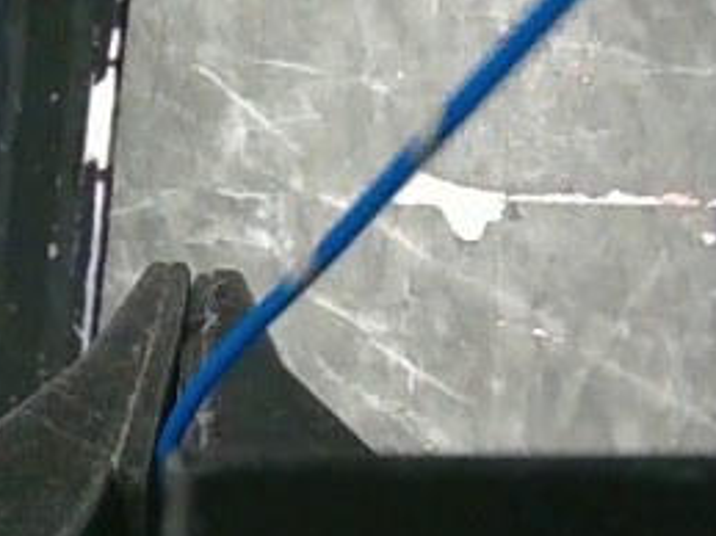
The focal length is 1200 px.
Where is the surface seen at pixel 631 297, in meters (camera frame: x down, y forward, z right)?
(0.007, 0.316, 0.069)

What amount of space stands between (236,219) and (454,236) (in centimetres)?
7.4

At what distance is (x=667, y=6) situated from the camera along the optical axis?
0.314 meters

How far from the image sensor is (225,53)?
38.1cm

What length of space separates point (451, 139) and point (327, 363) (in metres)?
0.075

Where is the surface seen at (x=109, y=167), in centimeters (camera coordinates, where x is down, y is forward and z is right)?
(-3.4, 40.2, -8.5)

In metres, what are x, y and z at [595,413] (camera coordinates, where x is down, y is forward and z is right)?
(0.036, 0.319, 0.060)

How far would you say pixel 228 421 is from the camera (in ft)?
0.309

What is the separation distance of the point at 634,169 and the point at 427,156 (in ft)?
0.183

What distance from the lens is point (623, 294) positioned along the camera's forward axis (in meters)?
0.317

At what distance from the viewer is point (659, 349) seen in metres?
0.313

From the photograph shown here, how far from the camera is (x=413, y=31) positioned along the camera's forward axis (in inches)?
13.73

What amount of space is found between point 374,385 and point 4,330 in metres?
0.146

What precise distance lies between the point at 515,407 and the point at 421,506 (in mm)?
300

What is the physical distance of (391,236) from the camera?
34.9 centimetres

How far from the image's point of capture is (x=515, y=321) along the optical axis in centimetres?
33.1

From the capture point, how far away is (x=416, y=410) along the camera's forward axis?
13.52 inches

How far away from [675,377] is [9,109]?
0.248m
